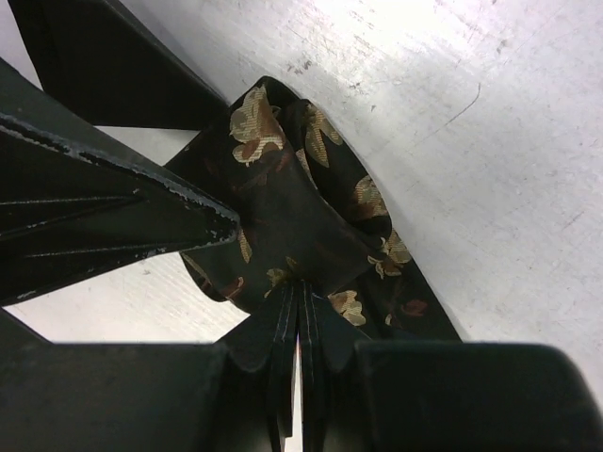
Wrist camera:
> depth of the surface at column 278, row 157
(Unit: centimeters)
12.6 centimeters
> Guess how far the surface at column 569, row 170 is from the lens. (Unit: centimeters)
15.2 centimeters
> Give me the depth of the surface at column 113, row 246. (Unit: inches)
4.5 inches
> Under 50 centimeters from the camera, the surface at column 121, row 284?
yes
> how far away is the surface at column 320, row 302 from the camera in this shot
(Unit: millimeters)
110 millimeters
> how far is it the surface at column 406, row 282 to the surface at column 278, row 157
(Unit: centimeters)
9.6 centimeters
